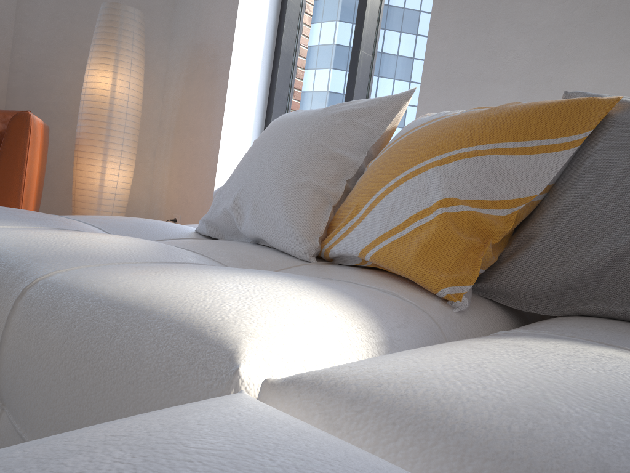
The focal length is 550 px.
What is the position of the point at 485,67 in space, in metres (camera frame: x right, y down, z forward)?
(0.70, -0.69, 2.23)

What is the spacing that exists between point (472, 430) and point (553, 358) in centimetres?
17

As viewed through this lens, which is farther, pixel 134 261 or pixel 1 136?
pixel 1 136

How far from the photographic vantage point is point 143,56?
3267mm

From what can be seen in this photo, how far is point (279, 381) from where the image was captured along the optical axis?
424 mm

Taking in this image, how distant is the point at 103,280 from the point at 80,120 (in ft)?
9.23

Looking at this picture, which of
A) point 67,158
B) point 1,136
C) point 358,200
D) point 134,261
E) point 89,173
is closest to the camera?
point 134,261

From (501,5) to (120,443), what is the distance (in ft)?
7.77

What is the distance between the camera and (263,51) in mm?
3414

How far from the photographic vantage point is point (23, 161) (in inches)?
97.2

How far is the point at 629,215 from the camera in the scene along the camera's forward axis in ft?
2.73

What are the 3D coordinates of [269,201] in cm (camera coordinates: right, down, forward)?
(-10, -8, 125)

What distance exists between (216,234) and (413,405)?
1.12 meters

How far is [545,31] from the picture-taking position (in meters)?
2.09

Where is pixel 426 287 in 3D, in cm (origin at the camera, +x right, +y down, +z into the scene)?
(18, 8, 87)

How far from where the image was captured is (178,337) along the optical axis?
51 cm

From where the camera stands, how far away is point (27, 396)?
625 mm

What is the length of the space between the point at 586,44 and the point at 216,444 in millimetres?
2183

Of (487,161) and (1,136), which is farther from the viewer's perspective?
(1,136)

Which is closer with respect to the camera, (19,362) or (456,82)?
(19,362)

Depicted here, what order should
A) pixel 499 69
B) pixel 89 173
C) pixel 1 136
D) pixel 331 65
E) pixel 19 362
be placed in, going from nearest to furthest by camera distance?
pixel 19 362 < pixel 499 69 < pixel 1 136 < pixel 89 173 < pixel 331 65

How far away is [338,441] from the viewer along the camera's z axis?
279 millimetres

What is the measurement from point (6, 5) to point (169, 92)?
1.15 metres
